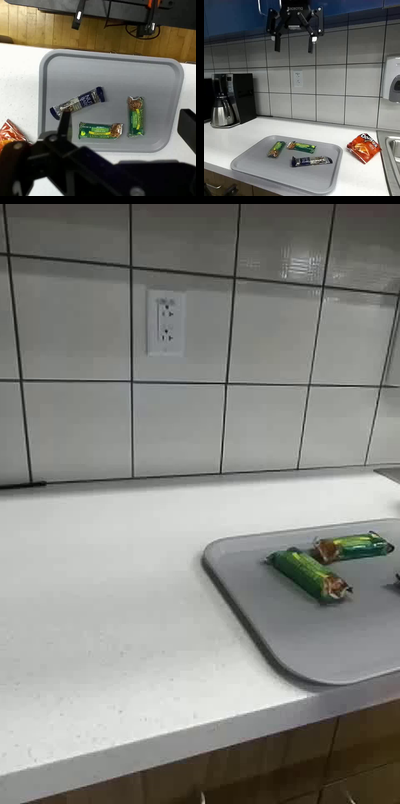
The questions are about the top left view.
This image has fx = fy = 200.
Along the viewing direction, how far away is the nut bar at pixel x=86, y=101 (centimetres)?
~56.7 centimetres
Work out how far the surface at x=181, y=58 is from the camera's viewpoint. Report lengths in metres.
~1.533 metres
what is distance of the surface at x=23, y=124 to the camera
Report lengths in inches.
~22.9 inches
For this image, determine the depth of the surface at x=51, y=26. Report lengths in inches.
~52.6 inches
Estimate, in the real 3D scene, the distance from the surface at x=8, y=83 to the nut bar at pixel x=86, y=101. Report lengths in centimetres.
~22.2 centimetres
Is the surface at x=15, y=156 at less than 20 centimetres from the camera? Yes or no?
yes
